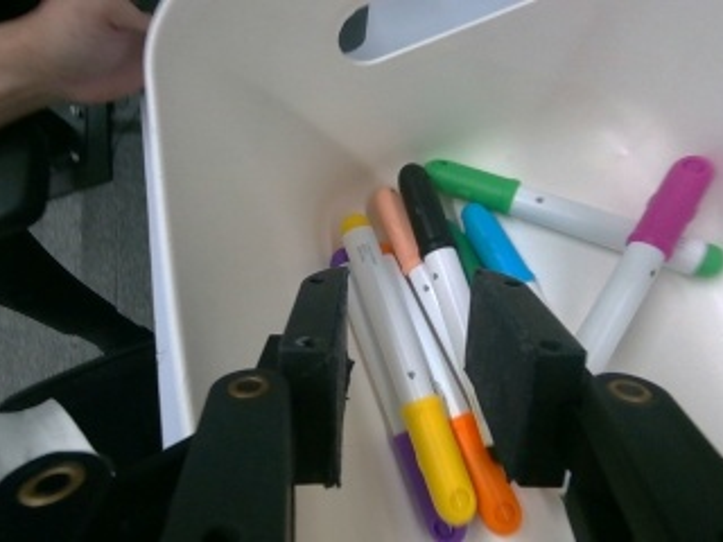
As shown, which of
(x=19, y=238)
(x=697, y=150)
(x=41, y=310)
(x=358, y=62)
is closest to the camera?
(x=358, y=62)

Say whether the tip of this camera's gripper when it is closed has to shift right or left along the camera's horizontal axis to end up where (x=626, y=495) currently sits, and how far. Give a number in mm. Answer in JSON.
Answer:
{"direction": "right", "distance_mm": 21}

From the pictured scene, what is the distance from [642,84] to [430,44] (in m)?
0.10

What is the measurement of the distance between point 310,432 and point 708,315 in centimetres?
20.1

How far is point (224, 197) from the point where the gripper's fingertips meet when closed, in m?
0.06

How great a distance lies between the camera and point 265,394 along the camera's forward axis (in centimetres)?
6.7

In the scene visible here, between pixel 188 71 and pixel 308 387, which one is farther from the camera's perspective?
pixel 188 71

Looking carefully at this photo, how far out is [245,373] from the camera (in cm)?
7.1

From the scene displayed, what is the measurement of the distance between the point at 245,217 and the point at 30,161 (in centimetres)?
22.4

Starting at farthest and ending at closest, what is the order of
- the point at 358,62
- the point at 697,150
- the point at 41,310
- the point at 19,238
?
the point at 41,310 > the point at 19,238 > the point at 697,150 > the point at 358,62

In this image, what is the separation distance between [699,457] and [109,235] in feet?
4.11

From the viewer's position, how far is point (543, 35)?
0.19 metres

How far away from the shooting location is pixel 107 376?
1.359 feet

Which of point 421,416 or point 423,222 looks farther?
point 423,222

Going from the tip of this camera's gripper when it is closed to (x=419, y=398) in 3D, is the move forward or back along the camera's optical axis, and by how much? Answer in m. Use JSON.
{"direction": "forward", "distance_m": 0.083}

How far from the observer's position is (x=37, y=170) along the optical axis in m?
0.29

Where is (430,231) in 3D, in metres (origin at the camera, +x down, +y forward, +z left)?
(-0.017, 0.216, -0.030)

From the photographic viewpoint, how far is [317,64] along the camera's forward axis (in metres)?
0.18

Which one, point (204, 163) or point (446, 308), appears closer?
point (204, 163)

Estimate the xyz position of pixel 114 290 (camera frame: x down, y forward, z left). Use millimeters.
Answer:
(43, 1087, 550)

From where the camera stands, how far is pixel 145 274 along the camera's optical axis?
1.08m

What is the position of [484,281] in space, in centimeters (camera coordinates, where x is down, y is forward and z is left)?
(0.2, 9.5, -2.4)

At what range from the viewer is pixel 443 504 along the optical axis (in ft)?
0.59

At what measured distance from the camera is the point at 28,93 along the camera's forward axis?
27.9cm

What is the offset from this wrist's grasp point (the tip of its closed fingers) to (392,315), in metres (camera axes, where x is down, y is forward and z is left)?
(0.013, 0.102, -0.005)

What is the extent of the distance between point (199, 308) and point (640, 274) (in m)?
0.17

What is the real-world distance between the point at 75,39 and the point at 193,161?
18.3 centimetres
